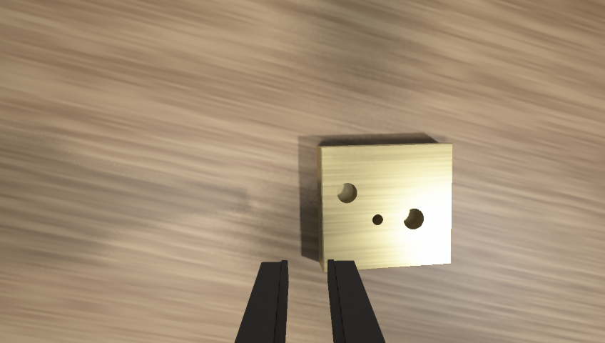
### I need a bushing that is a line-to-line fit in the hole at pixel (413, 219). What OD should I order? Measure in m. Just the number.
0.010

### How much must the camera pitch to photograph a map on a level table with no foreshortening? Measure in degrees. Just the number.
8

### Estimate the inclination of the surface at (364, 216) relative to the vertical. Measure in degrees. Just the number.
90

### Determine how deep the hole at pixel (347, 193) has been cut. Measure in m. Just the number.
0.007

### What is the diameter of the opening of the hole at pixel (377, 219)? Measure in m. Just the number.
0.005

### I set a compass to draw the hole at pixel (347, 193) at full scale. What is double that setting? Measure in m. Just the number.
0.009

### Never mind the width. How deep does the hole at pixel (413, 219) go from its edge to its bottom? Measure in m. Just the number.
0.007

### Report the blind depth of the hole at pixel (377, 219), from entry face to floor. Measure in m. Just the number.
0.010

